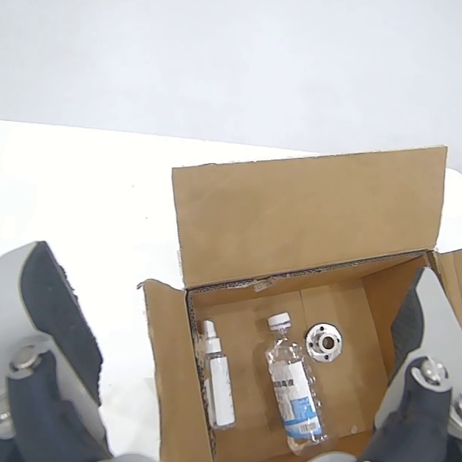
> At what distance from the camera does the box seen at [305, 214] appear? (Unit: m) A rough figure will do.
approx. 0.36 m
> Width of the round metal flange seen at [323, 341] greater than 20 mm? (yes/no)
yes
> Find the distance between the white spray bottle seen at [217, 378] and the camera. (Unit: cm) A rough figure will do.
approx. 46 cm
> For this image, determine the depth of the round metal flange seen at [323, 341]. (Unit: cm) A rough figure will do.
approx. 53 cm
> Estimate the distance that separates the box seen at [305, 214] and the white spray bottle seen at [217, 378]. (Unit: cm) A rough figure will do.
approx. 25 cm
